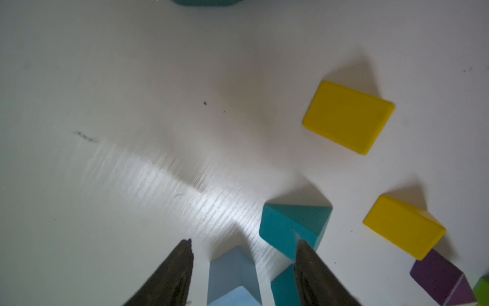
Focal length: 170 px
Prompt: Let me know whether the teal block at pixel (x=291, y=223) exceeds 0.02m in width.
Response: Yes

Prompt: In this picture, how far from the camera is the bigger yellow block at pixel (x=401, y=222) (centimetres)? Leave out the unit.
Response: 13.2

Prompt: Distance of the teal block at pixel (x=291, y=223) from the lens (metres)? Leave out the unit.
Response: 0.117

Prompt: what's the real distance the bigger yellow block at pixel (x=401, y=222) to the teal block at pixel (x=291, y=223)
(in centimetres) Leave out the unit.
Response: 9.1

